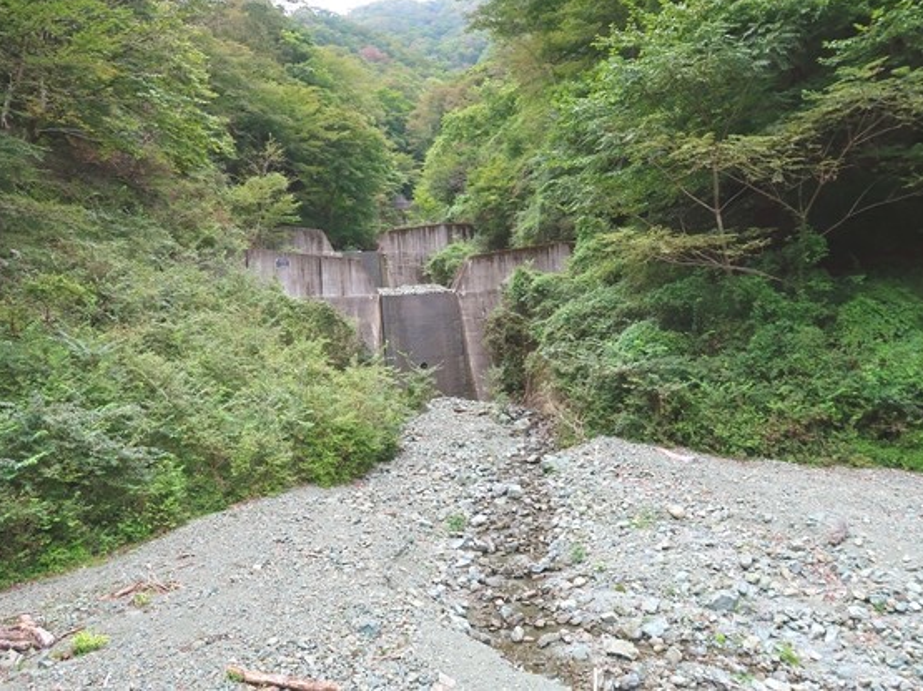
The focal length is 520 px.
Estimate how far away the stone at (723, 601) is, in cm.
394.9
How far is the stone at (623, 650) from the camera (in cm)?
368.2
